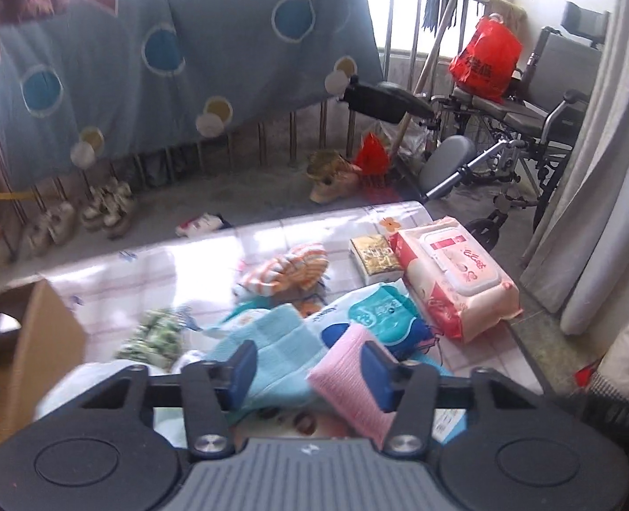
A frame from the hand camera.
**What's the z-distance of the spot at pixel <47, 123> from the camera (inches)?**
38.5 inches.

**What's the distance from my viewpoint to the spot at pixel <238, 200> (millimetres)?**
1330 millimetres.

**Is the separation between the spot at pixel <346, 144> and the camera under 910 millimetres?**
No.

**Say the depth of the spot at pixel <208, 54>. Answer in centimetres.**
106.2 centimetres.

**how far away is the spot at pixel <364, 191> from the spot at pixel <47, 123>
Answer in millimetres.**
1432 millimetres.

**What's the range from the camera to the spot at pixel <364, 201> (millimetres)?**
1320 millimetres.

